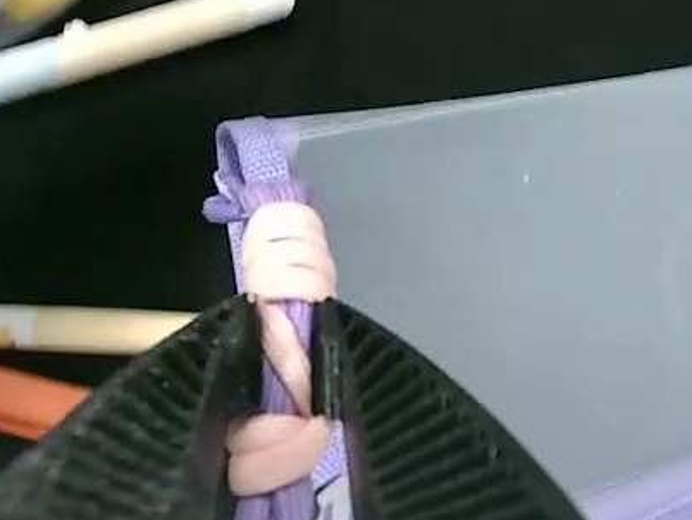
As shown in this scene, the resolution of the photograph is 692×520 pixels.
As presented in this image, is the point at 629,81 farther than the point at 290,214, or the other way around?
the point at 629,81

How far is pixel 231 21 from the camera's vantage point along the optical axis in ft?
0.757

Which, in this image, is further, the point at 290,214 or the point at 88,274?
the point at 88,274

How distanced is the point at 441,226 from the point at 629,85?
0.082m

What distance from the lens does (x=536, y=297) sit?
0.258m

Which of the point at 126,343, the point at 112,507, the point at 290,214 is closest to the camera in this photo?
the point at 112,507

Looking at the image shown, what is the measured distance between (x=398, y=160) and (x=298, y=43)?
4.8 cm

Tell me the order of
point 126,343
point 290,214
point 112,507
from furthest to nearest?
point 126,343 > point 290,214 > point 112,507

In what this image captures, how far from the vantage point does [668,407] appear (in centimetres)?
26.5

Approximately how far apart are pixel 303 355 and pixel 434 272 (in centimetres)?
12.2

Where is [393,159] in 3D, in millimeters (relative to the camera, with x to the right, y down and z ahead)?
(15, -31, 242)

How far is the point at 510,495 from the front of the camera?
92 mm

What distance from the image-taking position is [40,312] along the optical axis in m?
0.219

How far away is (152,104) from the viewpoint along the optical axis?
23.0 cm

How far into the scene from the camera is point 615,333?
26.4 centimetres

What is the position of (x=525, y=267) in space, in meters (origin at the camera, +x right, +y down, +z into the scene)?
(0.059, 0.002, 0.257)

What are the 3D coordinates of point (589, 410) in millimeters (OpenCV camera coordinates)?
(78, 48, 256)

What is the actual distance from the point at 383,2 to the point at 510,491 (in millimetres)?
184

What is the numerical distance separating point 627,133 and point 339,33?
104mm

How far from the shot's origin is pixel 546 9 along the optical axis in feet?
0.822

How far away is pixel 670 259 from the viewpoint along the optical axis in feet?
0.898

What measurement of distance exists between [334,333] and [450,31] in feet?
0.494
